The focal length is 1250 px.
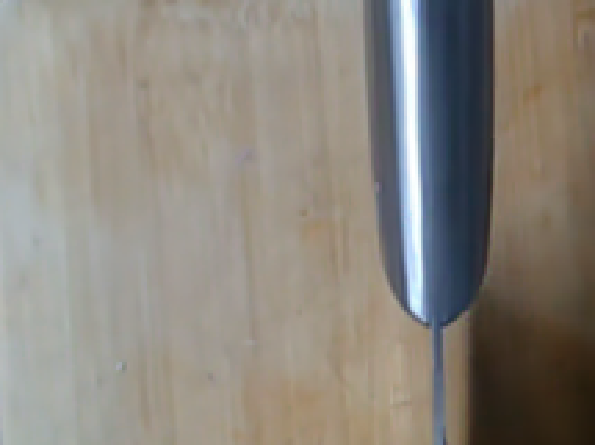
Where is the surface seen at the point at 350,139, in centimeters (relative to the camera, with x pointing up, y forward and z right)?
(1.9, 28.8, 1.2)

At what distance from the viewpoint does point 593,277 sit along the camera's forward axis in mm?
282

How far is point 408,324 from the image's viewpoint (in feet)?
0.935

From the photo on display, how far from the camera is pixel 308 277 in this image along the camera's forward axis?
28.7cm

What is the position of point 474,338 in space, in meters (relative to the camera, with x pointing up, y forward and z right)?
(-0.027, 0.284, 0.040)

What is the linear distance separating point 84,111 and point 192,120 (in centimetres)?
2.4

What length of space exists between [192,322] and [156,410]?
21 mm

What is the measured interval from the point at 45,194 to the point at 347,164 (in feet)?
0.223

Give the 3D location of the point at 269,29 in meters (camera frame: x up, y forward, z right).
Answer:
(0.045, 0.291, -0.006)

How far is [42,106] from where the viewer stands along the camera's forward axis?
0.964 feet

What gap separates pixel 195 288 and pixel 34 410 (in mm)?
44

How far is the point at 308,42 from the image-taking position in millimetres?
290

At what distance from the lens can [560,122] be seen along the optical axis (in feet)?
0.933

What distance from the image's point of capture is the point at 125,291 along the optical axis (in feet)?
0.952

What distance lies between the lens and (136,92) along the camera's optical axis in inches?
11.51

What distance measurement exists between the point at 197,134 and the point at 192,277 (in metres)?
0.033

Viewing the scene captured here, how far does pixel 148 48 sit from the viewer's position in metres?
0.293

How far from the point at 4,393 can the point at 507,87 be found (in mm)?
133
